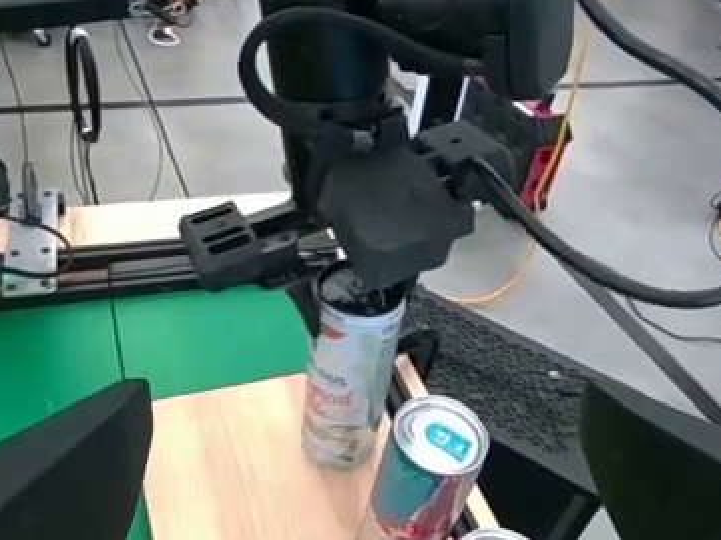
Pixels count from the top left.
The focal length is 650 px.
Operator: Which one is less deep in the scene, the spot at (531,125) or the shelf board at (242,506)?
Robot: The shelf board at (242,506) is the nearer one.
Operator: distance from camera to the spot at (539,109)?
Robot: Close to 233.3 cm.
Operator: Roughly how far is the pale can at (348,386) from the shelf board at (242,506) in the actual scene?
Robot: 12.2 cm or so.
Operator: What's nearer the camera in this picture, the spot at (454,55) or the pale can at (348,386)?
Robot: The spot at (454,55), I think.
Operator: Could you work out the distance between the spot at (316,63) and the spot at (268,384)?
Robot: Around 30.3 cm.
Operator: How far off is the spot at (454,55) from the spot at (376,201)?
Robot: Looks like 7.8 cm.
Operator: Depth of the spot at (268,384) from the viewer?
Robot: About 53.3 cm.
